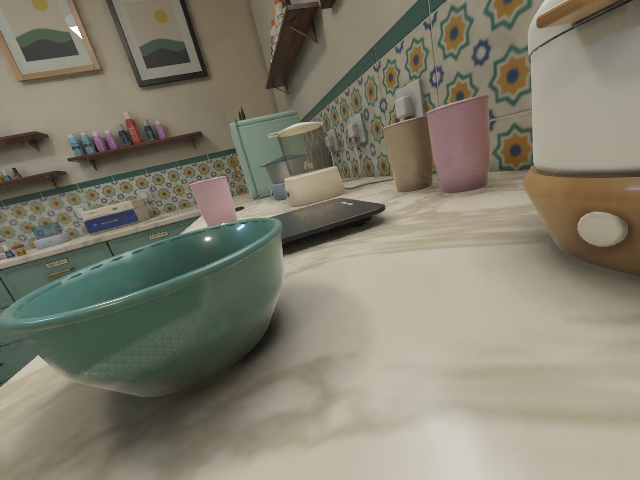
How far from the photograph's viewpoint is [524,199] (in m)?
0.27

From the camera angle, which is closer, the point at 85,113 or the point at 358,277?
the point at 358,277

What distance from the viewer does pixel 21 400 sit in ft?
0.47

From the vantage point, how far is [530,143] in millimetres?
385

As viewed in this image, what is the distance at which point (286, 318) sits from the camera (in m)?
0.16

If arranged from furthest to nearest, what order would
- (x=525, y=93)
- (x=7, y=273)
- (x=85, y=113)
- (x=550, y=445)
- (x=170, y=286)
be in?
(x=85, y=113) > (x=7, y=273) > (x=525, y=93) > (x=170, y=286) > (x=550, y=445)

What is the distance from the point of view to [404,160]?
433 millimetres

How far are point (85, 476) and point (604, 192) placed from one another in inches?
8.74

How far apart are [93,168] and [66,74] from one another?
0.53m

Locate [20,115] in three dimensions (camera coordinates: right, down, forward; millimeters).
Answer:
(-1724, -717, 1550)

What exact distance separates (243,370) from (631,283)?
17.7 centimetres

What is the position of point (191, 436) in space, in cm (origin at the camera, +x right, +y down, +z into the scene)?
(-4.6, 7.1, 9.7)

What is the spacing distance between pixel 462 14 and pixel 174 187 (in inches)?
73.59

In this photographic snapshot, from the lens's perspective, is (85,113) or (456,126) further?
(85,113)

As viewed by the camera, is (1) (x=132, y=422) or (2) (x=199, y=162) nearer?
(1) (x=132, y=422)

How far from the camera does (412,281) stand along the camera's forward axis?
0.17 metres

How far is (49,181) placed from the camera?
1600 millimetres

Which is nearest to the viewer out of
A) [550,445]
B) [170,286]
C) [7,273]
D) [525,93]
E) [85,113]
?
[550,445]

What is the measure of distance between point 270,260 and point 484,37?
494 millimetres

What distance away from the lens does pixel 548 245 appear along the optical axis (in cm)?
16.7

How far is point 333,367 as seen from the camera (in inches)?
4.45

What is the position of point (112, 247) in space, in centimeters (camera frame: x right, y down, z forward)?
(-101.2, 3.7, 131.3)

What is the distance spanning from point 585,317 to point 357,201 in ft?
0.95
